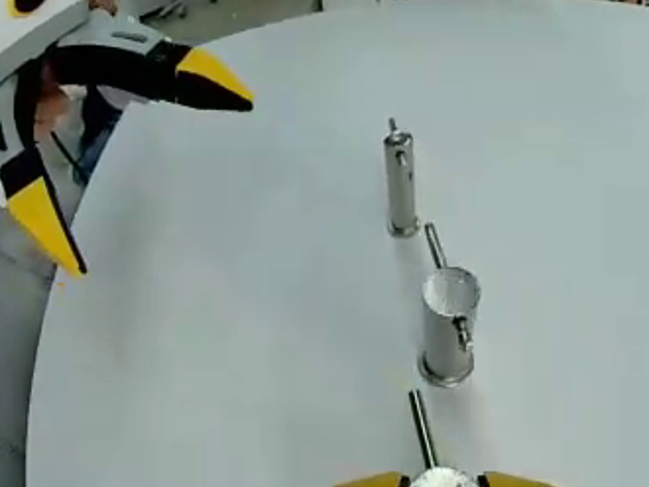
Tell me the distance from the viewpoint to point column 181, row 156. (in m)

0.335 meters

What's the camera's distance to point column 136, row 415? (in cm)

19.7 centimeters

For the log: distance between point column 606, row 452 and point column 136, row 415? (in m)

0.235 meters

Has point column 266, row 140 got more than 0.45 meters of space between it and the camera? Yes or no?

no

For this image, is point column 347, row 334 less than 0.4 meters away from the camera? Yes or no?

yes

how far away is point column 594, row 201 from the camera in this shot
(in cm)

22.1 centimeters

